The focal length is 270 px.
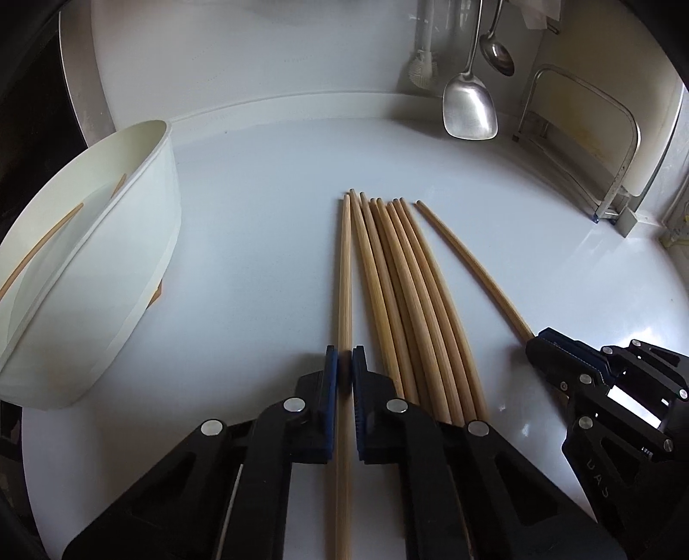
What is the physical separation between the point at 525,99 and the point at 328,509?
1.846 ft

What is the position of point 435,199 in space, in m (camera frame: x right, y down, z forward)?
(0.079, -0.077, 0.212)

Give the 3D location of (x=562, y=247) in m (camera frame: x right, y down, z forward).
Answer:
(0.210, -0.039, 0.189)

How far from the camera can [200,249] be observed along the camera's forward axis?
174mm

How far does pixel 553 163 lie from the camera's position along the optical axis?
0.26 metres

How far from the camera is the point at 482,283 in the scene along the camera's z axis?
161 mm

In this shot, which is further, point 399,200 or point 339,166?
point 339,166

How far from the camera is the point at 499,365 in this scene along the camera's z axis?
128 mm

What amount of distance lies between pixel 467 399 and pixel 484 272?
0.09m

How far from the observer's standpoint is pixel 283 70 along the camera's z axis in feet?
0.86

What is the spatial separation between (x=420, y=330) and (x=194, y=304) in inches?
5.29

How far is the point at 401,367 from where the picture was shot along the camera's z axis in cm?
12.5

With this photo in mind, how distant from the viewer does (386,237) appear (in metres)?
0.18

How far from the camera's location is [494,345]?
0.14 metres

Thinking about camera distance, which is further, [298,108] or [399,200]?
[298,108]

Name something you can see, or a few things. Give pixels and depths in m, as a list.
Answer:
- white bowl (142, 224): 0.111 m

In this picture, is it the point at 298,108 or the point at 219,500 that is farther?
the point at 298,108

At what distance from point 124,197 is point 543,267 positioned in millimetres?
284
